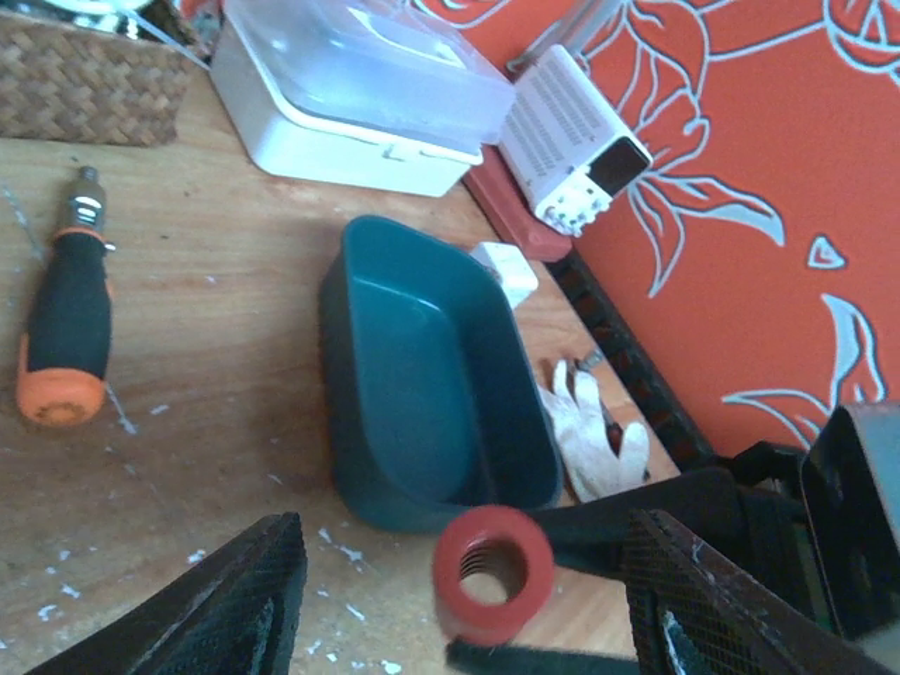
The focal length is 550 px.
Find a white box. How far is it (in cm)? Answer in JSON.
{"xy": [291, 144], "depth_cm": 46.1}
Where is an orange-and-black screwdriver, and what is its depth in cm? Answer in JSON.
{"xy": [63, 352], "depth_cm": 25.6}
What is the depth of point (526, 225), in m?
0.68
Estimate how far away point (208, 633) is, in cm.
6.3
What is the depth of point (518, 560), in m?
0.14
